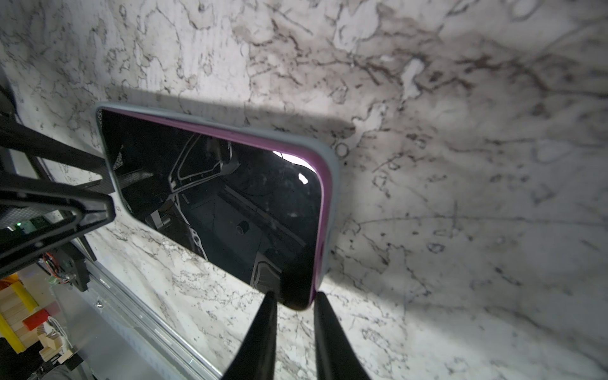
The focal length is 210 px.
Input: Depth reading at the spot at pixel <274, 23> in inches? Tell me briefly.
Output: Roughly 3.0 in from the viewpoint.
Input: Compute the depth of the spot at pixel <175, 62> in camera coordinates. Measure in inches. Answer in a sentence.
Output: It's about 4.0 in away.
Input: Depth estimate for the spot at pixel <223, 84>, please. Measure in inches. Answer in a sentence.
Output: It's 3.7 in away.
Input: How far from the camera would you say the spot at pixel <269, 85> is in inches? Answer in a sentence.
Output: It's about 3.4 in away.
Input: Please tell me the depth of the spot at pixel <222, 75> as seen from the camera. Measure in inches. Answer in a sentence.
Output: The spot at pixel <222, 75> sits about 3.7 in away.
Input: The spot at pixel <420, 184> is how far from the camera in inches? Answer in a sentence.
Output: I'd say 2.9 in.
